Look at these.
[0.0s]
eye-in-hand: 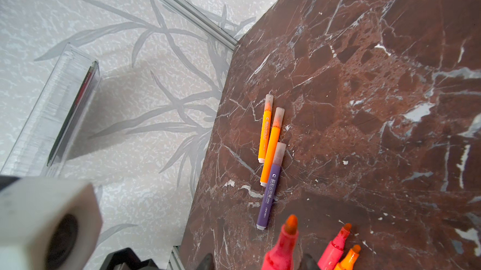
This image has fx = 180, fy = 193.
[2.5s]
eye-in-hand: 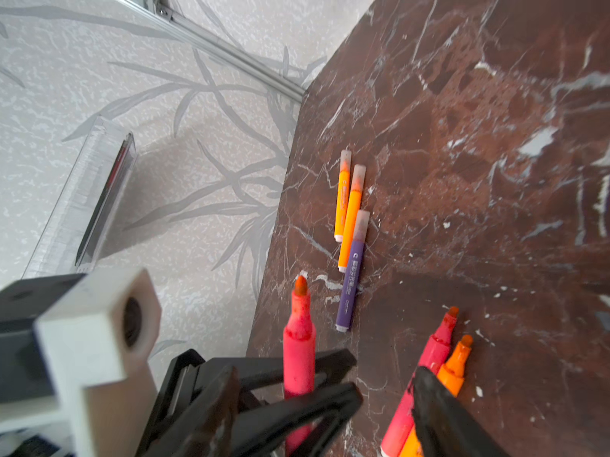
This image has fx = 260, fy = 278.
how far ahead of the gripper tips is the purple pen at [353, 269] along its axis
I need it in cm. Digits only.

18.4

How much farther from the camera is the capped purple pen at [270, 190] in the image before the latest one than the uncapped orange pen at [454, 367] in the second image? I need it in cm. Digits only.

11.8

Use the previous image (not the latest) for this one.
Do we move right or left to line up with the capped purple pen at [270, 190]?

right

